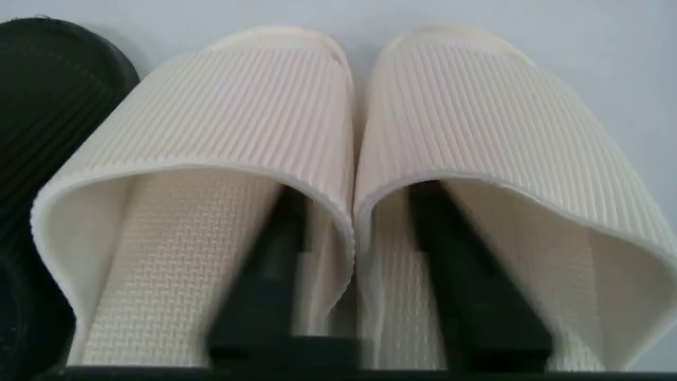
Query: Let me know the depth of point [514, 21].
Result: 17.1 cm
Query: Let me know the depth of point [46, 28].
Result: 16.9 cm
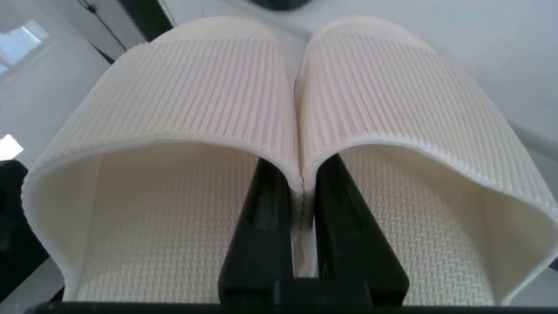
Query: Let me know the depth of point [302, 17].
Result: 32.0 cm
